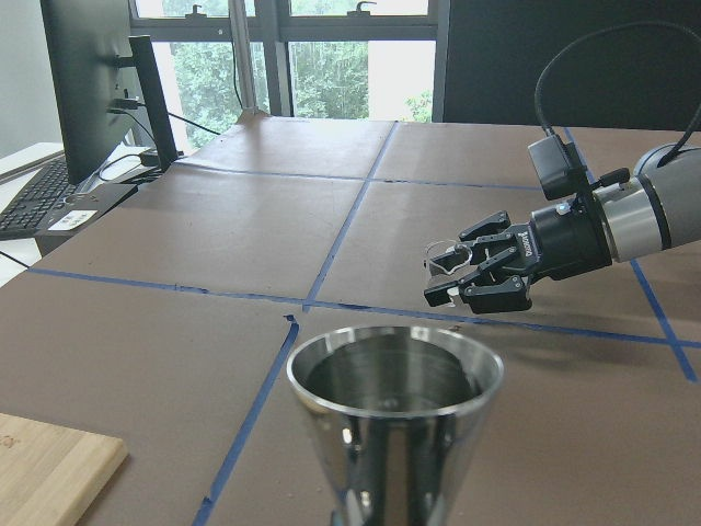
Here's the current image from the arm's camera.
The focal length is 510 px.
1. In terms of distance to the camera, which is greater: the spot at <124, 66> or the spot at <117, 385>? Use a full sentence.
Of the spot at <124, 66> and the spot at <117, 385>, the one farther from the camera is the spot at <124, 66>.
2. how far the spot at <124, 66> from the spot at <94, 449>
Give it in centimeters. Use a full sentence.
The estimated distance from the spot at <94, 449> to the spot at <124, 66> is 85.4 cm.
3. The spot at <62, 195> — depth (centimeters)? Use a full sentence.
The estimated depth of the spot at <62, 195> from the camera is 111.8 cm.
4. How far off is the spot at <152, 482> from the spot at <117, 385> (centimeters)? Use a full sentence.
The actual distance between the spot at <117, 385> and the spot at <152, 482> is close to 13.0 cm.
5. how far is the spot at <94, 426> from the spot at <62, 195> in real life
Give it in centimeters. Use a full sentence.
Measured point to point, the spot at <62, 195> and the spot at <94, 426> are 83.3 cm apart.
6. Is the spot at <209, 159> nearer the camera than the spot at <152, 482>, or is it the reverse? Use a full sentence.
Of the spot at <209, 159> and the spot at <152, 482>, the shallower in depth is the spot at <152, 482>.
7. What's the range from the camera to the spot at <94, 426> (centimeters)? Use a full sentence.
Looking through the camera, the spot at <94, 426> is about 45.4 cm away.
